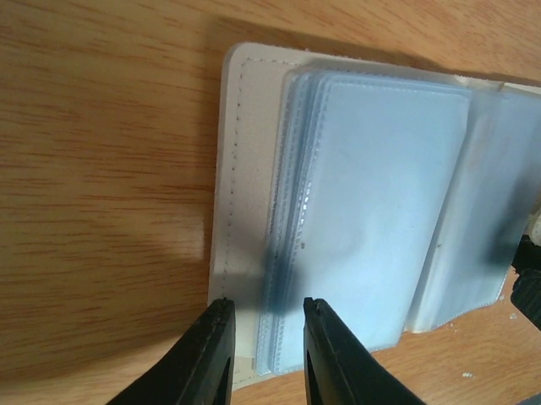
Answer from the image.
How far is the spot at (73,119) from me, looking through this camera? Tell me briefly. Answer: Maybe 6.5 centimetres.
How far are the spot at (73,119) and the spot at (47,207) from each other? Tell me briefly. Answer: Straight line: 1.9 centimetres.
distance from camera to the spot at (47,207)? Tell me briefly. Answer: 6.9 centimetres or so.
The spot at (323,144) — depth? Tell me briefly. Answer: Somewhere near 8.0 centimetres.
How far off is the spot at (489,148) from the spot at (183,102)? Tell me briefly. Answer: Straight line: 10.4 centimetres.
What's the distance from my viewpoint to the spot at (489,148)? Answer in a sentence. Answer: It's about 11.4 centimetres away.
